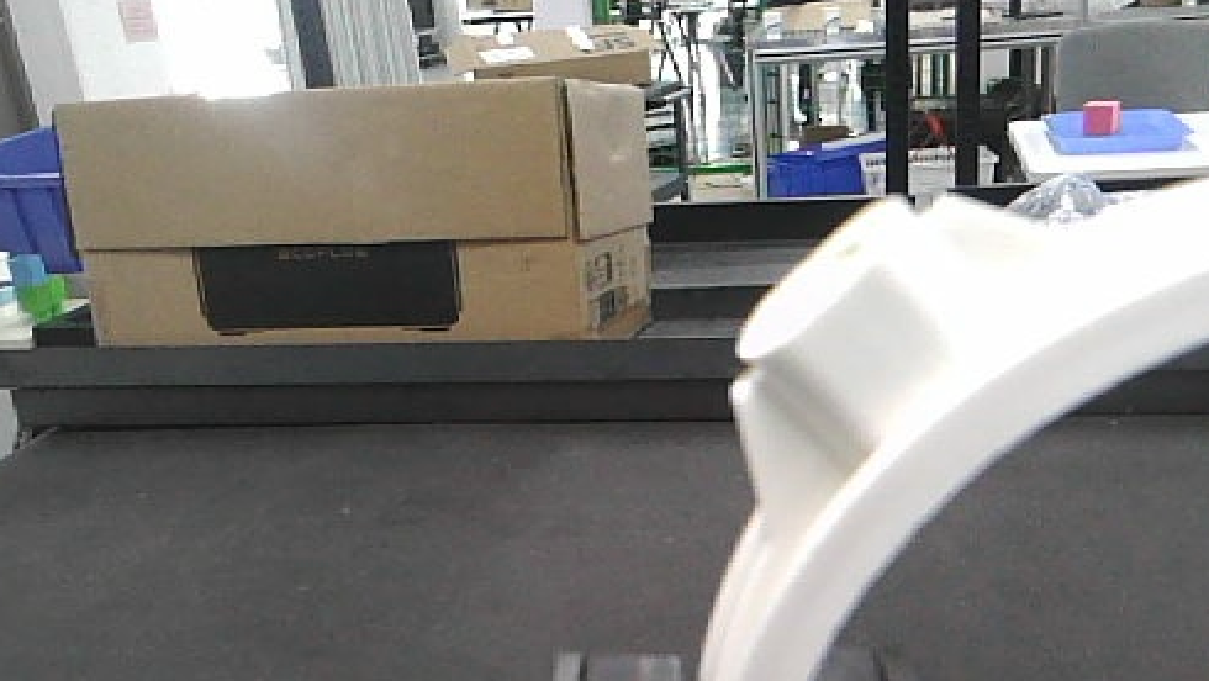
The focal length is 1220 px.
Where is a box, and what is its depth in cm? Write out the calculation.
Pixel: (440, 213)
Endpoints: (76, 223), (650, 205)
Size in the image = √((650 - 76)² + (223 - 205)²) = 574 px
True size ≈ 50.3 cm
Distance = focal length · true size / size in the image = 1220 · 50.3 / 574 = 106.9 cm
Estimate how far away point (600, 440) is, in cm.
101.2
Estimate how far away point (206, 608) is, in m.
0.805
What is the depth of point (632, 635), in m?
0.733
